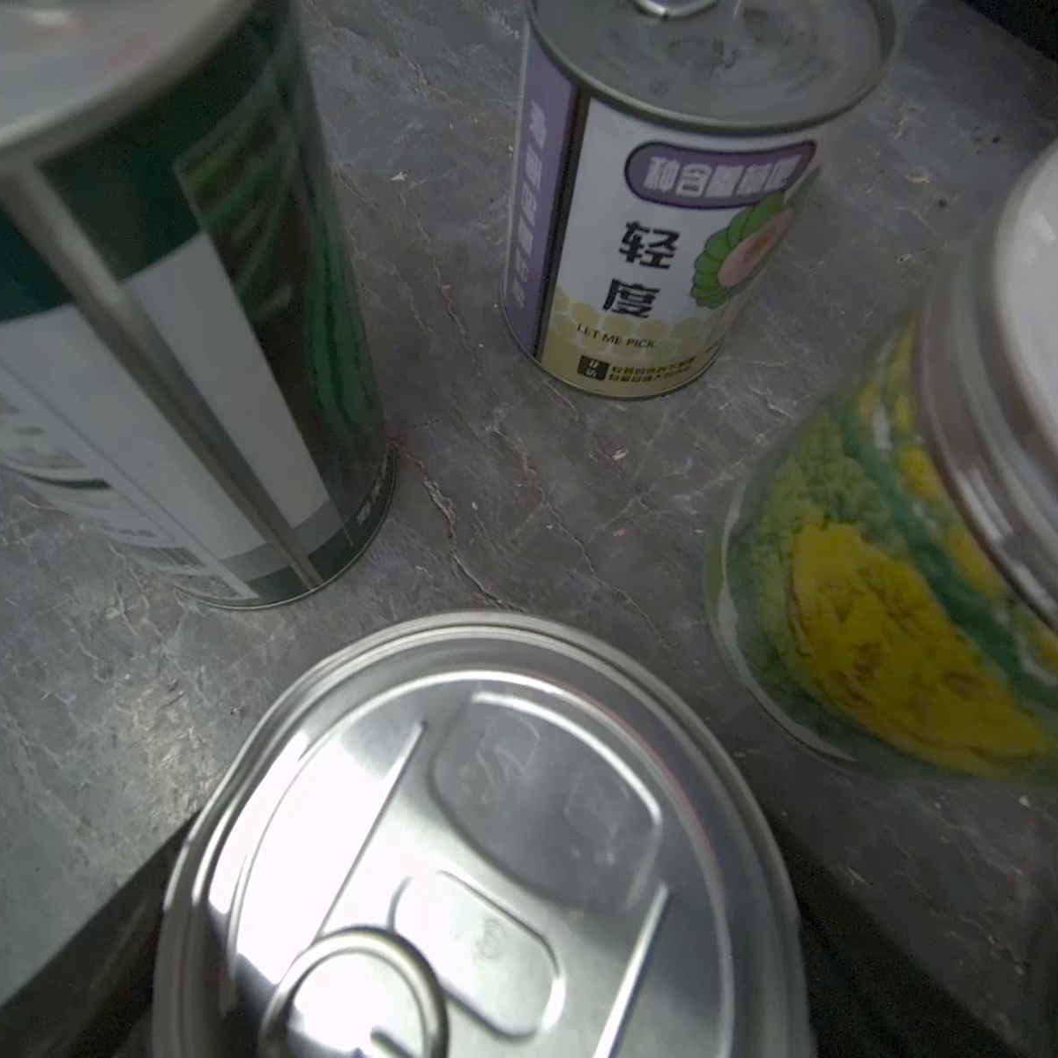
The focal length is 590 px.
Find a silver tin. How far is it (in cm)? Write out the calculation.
Pixel: (481, 865)
Edge pixels: (190, 835), (771, 835)
Apparent size = 771 - 190 = 581 px
Real size ~ 7.7 cm
Distance from the camera = focal length * real size / apparent size = 590 * 7.7 / 581 = 7.8 cm
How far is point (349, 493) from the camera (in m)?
0.135
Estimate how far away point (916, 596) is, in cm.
8.7
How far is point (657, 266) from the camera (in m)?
0.136
